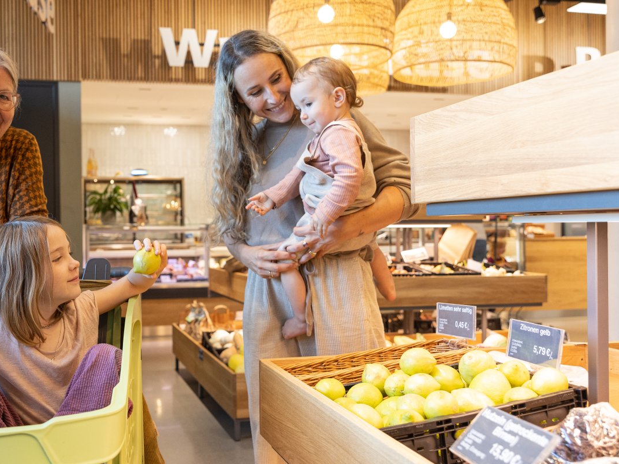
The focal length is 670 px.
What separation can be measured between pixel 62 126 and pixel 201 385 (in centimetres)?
387

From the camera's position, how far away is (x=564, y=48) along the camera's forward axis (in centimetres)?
910

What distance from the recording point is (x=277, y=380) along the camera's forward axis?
4.64 feet

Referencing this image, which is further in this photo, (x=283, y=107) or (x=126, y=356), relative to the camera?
(x=283, y=107)

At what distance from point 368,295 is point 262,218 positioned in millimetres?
369

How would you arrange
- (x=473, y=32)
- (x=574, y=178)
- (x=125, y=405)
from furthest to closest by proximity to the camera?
1. (x=473, y=32)
2. (x=125, y=405)
3. (x=574, y=178)

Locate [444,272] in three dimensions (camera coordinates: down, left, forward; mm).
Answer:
(265, -854, 4471)

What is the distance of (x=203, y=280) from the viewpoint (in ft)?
23.0

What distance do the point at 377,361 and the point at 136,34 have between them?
647cm

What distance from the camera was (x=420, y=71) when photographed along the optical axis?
581 centimetres

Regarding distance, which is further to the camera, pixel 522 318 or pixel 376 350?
pixel 522 318

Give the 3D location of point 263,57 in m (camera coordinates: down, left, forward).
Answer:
(-0.46, 0.12, 1.76)

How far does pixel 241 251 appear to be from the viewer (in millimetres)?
1895

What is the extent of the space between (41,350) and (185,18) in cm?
646

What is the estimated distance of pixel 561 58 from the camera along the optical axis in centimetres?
909

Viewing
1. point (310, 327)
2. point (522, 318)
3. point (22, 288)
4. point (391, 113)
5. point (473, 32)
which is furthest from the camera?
point (391, 113)

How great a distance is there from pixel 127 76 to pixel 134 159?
120 inches

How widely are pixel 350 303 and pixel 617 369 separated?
0.64m

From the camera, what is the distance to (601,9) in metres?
8.49

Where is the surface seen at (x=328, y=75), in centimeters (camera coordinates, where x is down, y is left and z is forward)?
(-40, -5, 174)

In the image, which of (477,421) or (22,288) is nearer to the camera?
(477,421)

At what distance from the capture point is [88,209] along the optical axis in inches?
356

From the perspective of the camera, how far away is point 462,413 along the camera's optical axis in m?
1.13
